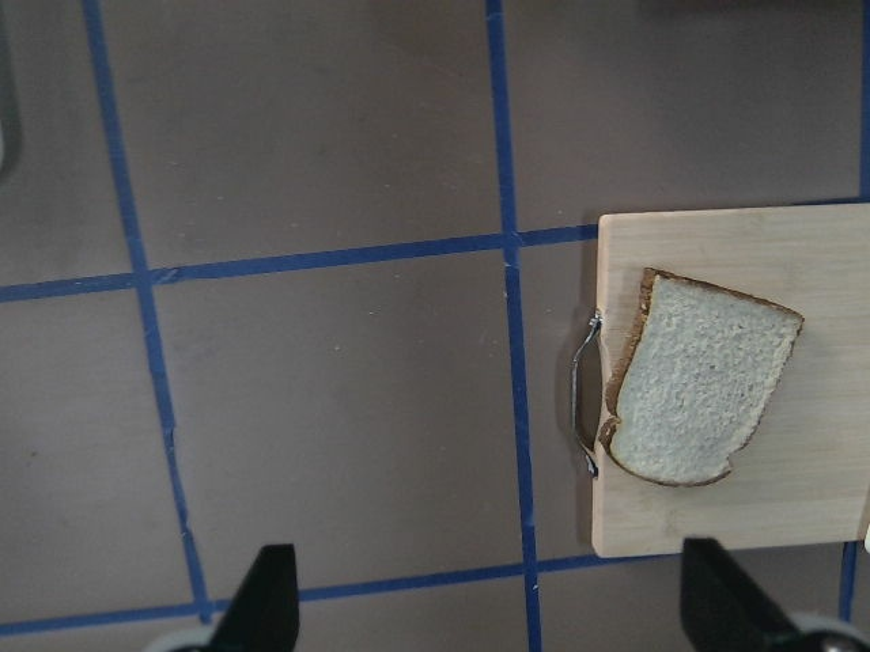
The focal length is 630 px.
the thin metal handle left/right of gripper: Right.
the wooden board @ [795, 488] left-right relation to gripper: Right.
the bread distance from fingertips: 29 centimeters.
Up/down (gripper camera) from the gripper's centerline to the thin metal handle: Up.
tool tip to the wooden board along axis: 27 centimeters.
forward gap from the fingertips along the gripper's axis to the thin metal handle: 26 centimeters.
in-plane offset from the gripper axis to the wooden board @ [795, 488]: Right by 24 centimeters / down by 9 centimeters.
